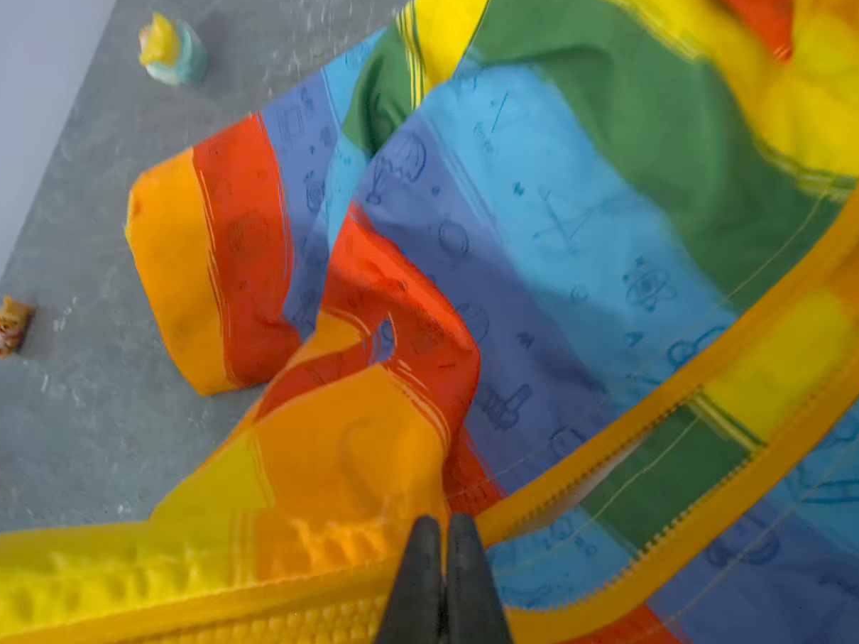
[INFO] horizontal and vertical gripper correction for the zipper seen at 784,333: right 5 inches / up 0 inches
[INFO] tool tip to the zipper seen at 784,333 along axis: 3 inches
